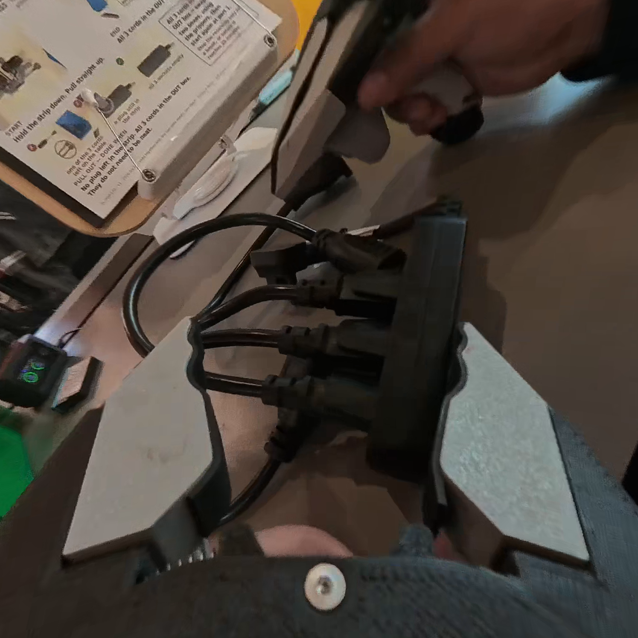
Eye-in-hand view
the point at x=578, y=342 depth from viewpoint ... 14.1 cm
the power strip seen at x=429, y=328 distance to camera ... 13.5 cm
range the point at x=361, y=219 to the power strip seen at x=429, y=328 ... 16.2 cm
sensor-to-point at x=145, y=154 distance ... 34.2 cm
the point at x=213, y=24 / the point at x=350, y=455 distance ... 43.7 cm
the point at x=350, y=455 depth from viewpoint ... 16.7 cm
